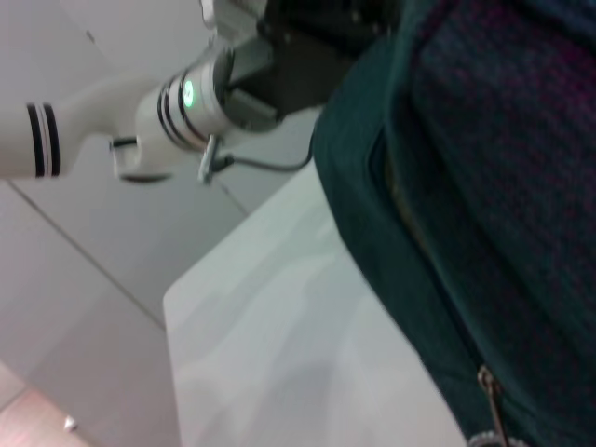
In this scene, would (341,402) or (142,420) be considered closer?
(341,402)

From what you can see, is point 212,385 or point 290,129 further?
point 290,129

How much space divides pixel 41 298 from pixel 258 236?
0.87m

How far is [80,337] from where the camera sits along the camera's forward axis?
1404 millimetres

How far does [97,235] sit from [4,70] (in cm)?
41.0

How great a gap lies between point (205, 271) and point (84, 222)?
0.73m

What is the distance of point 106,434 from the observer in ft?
4.85

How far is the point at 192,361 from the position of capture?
557mm

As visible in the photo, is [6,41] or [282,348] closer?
[282,348]

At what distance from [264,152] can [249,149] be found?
3.9cm

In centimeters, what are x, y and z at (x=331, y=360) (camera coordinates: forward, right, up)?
(42.1, 2.0, -10.1)

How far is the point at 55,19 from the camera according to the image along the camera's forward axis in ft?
3.91

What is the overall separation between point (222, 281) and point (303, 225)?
0.12 metres

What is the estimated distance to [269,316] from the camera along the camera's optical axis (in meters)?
0.53

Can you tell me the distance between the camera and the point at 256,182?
140.2 cm

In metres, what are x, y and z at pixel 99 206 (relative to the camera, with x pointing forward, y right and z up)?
(1.344, -0.486, 0.046)

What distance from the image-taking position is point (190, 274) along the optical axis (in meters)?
0.76

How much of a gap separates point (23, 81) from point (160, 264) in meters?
0.51

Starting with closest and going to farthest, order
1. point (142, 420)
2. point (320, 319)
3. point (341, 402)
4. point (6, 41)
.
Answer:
point (341, 402) < point (320, 319) < point (6, 41) < point (142, 420)

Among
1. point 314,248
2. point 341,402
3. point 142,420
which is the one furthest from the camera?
point 142,420

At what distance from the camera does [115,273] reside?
4.574 feet

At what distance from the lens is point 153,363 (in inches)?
57.98

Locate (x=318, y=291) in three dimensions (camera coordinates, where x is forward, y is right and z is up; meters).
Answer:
(0.512, 0.013, -0.060)
